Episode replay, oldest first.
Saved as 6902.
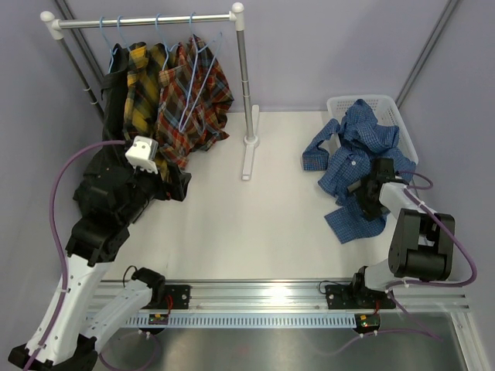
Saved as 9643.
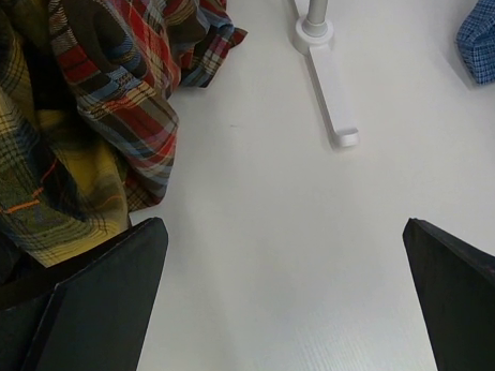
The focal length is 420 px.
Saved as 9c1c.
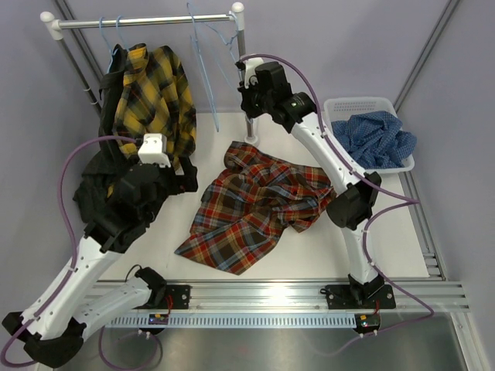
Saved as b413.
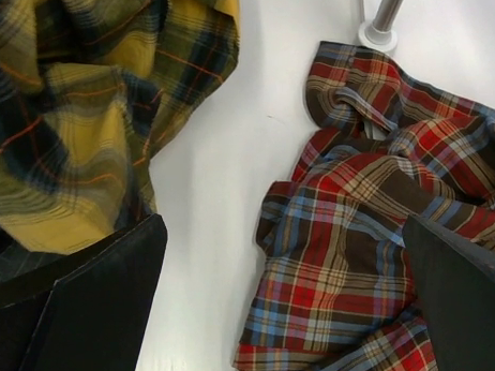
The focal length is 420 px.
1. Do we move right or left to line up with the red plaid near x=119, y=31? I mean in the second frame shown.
Left
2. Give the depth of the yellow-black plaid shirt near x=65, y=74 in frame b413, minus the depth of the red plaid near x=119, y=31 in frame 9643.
12.1cm
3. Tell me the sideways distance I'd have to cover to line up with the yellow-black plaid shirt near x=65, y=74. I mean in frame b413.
Left 18.3cm
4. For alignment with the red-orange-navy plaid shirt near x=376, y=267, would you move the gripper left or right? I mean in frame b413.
Right
